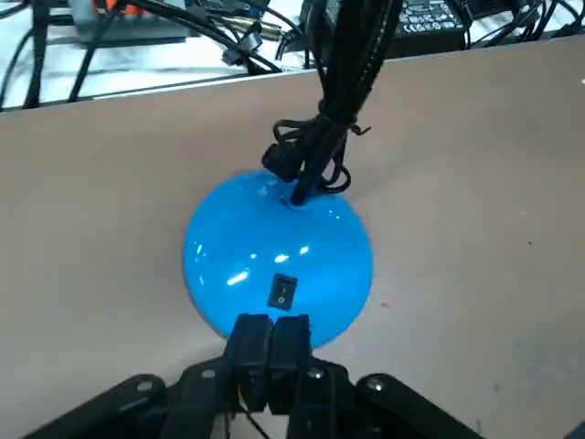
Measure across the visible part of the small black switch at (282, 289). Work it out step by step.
Actual size ≈ 2.0 cm
Opposite edges: (278, 307), (286, 276)
Size in pixels = √((286 - 278)² + (307 - 276)²) = 32 px
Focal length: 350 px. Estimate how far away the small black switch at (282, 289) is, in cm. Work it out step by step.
Distance from the camera = focal length × actual size / size in pixels = 350 × 2.0 / 32 = 21.9 cm
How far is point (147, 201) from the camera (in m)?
0.258
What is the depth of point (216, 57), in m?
0.344
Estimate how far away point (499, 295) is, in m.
0.297
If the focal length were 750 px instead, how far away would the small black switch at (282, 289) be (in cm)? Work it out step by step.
Distance from the camera = focal length × actual size / size in pixels = 750 × 2.0 / 32 = 46.9 cm
